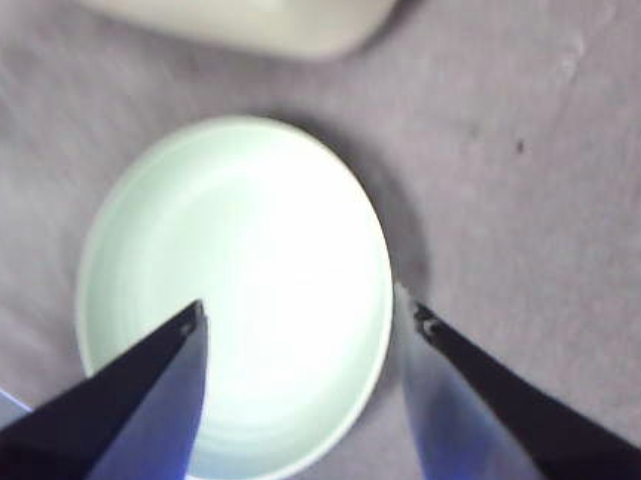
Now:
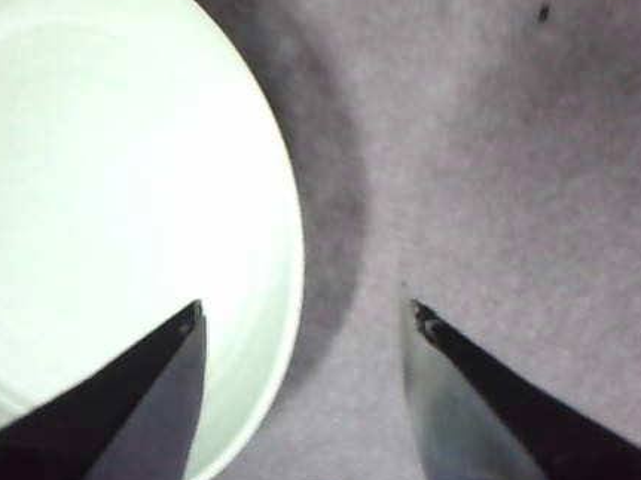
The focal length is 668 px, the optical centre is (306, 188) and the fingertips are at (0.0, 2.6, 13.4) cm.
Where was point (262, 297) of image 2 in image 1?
[363, 332]
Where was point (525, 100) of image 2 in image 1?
[514, 194]
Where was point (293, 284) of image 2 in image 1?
[385, 320]
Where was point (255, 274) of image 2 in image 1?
[360, 312]
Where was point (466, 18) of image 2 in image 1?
[477, 154]
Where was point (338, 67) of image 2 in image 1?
[406, 185]
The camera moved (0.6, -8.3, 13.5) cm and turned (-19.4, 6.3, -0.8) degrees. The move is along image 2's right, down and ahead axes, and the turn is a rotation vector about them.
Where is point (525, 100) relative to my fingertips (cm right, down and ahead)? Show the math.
Same point in image 1: (514, 194)
Lens distortion: small
Corrected for the turn = (514, 194) rotated by (19.4, -6.3, 0.8) degrees = (446, -35)
Disparity in y = -35 - 100 = -135 px
Pixels from centre = -35 - 188 = -223 px
Depth = (focal length * move down - pixels from centre * move ahead) / disparity = (668 * (-8.3) - (-223) * 13.5) / (-135) = (-5544.4 - (-3010.5)) / (-135) = -2533.9 / (-135) = 18.8 cm
Right of the camera = (x - centre x) * depth / focal length = (525 - 306) * 18.8 / 668 = 6.2 cm
Down from the camera = (y - centre y) * depth / focal length = (100 - 188) * 18.8 / 668 = -2.5 cm
From the fingertips = (right, down, depth) - fingertips = (6.2, -2.5, 18.8) - (0.0, 2.6, 13.4) = (6.2, -5.1, 5.4) cm
Between the fingers? no
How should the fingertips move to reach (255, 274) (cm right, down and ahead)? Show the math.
Same point in image 1: (360, 312)
Lens distortion: small
Corrected for the turn = (360, 312) rotated by (19.4, -6.3, 0.8) degrees = (286, 84)
Disparity in y = 84 - 274 = -190 px
Pixels from centre = 84 - 188 = -104 px
Depth = (focal length * move down - pixels from centre * move ahead) / disparity = (668 * (-8.3) - (-104) * 13.5) / (-190) = (-5544.4 - (-1404)) / (-190) = -4140.4 / (-190) = 21.8 cm
Right of the camera = (x - centre x) * depth / focal length = (255 - 306) * 21.8 / 668 = -1.7 cm
Down from the camera = (y - centre y) * depth / focal length = (274 - 188) * 21.8 / 668 = 2.8 cm
From the fingertips = (right, down, depth) - fingertips = (-1.7, 2.8, 21.8) - (0.0, 2.6, 13.4) = (-1.7, 0.2, 8.4) cm
Between the fingers? no
